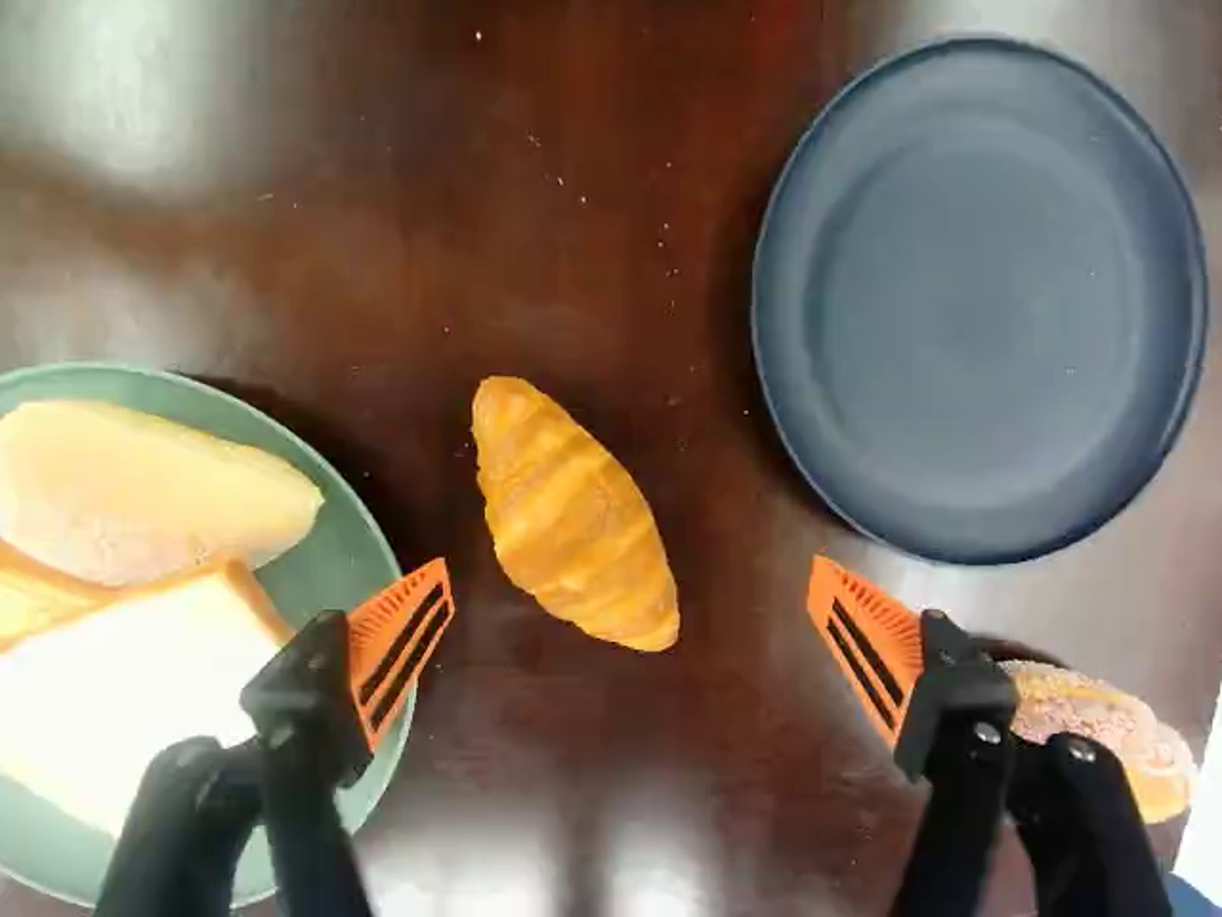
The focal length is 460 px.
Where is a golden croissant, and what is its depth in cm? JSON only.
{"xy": [573, 518], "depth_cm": 18.1}
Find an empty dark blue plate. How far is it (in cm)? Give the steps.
Pixel: (980, 295)
Edges: (980, 37), (980, 564)
Span in pixels = 564 - 37 = 527 px
True span ≈ 25.8 cm
Distance from the camera = focal length * true span / span in pixels = 460 * 25.8 / 527 = 22.5 cm
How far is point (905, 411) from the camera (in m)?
0.233
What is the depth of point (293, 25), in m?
0.190
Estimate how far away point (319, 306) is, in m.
0.204
